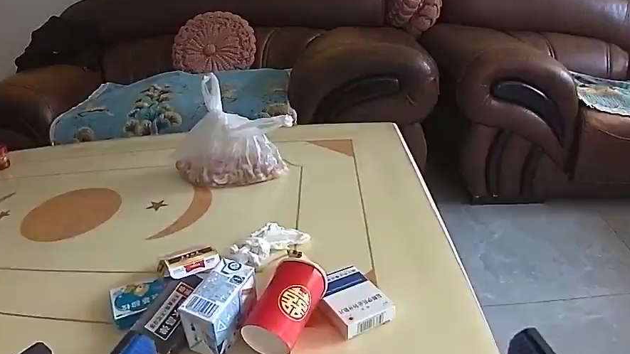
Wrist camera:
What's the minimum gripper opening that fits around the red paper cup at (x=297, y=284)?
[1] 2.7 cm [2] 5.1 cm

[2]

Give an estimate of the overall length of the red paper cup at (x=297, y=284).
[1] 6.1 cm [2] 17.7 cm [3] 10.4 cm

[3]

What is the depth value of the red paper cup at (x=297, y=284)?
[1] 60.4 cm [2] 86.6 cm [3] 42.2 cm

[3]

